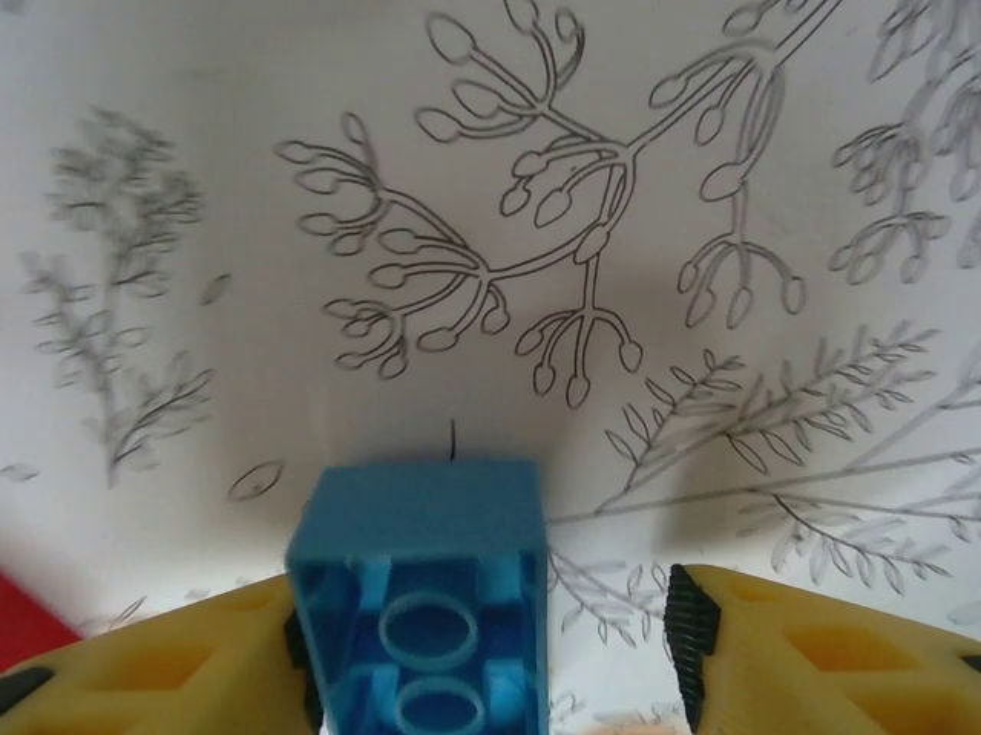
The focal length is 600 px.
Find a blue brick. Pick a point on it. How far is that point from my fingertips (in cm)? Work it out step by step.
Where the fingertips would meet: pixel (502, 594), depth ~ 9.3 cm
Blue brick: pixel (417, 613), depth ~ 7.9 cm
Ahead = object depth - fingertip depth = 7.9 - 9.3 = -1.4 cm
Right of the fingertips ~ -1.1 cm
Down from the fingertips ~ -0.3 cm
Straight-line distance = sqrt(ahead**2 + right**2 + down**2) = sqrt((-1.4)**2 + (-1.1)**2 + (-0.3)**2) = 1.8 cm
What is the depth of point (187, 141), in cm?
7.3
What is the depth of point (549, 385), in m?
0.088
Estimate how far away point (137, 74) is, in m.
0.070
